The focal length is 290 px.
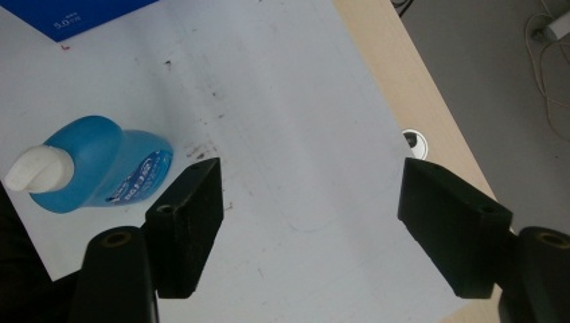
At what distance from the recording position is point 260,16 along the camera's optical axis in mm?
409

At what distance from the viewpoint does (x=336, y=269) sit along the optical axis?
0.399m

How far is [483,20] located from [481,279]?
55.87 inches

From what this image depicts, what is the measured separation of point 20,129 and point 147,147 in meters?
0.213

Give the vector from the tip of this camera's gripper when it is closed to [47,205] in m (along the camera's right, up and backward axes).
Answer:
(-0.188, -0.027, -0.107)

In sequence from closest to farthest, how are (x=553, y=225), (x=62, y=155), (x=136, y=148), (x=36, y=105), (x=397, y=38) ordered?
1. (x=62, y=155)
2. (x=136, y=148)
3. (x=36, y=105)
4. (x=397, y=38)
5. (x=553, y=225)

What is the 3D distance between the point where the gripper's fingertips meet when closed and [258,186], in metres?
0.289

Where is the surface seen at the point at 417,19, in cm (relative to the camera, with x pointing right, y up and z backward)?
(51.4, 54.8, -112.4)

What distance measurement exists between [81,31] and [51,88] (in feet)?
0.278

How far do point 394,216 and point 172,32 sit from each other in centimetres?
39.9

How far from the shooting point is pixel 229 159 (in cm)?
39.5

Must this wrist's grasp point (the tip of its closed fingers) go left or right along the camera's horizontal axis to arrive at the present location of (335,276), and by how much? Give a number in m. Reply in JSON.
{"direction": "right", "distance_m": 0.061}

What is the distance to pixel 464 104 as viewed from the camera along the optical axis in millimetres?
1115

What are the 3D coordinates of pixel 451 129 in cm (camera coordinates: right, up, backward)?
(25.3, 4.8, -44.3)

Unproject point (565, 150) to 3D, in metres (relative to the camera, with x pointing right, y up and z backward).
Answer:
(1.102, 0.043, -1.140)

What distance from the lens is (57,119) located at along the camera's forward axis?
0.382 meters

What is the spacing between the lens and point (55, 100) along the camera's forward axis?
383 millimetres

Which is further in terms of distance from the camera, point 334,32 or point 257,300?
point 334,32

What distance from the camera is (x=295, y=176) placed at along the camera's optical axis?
40.1 cm

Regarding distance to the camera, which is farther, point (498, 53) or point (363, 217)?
point (498, 53)

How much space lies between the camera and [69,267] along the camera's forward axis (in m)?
0.373

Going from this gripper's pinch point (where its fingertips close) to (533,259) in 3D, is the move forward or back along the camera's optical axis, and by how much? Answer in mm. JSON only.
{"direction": "back", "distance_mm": 54}

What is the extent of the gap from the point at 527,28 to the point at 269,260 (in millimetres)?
1400

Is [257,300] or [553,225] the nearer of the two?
[257,300]

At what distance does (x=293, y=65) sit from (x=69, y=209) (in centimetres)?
30.9

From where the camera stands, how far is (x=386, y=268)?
1.329 ft

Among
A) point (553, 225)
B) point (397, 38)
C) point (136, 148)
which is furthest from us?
point (553, 225)
